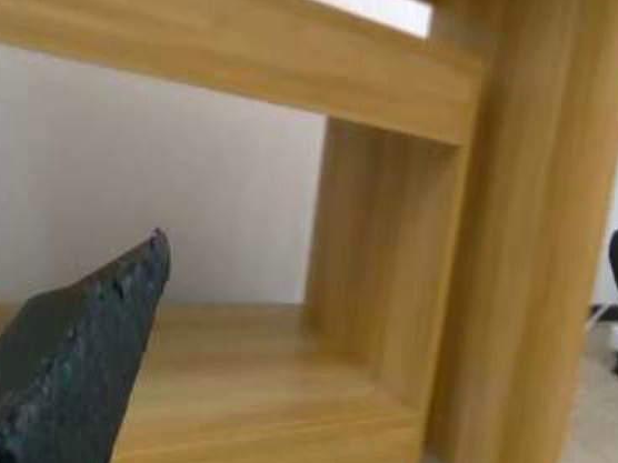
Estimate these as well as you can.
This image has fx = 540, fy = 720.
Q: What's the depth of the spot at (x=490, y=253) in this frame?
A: 0.76 meters
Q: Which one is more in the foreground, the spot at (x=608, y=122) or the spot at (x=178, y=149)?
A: The spot at (x=608, y=122)
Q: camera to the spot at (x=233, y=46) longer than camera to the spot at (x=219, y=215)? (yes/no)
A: No
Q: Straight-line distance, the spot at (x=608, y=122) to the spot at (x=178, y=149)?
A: 0.71 meters
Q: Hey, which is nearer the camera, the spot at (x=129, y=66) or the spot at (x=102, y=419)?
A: The spot at (x=102, y=419)
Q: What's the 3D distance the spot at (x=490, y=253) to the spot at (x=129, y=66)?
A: 0.51 meters
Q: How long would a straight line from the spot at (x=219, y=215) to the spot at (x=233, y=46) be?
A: 0.56 meters
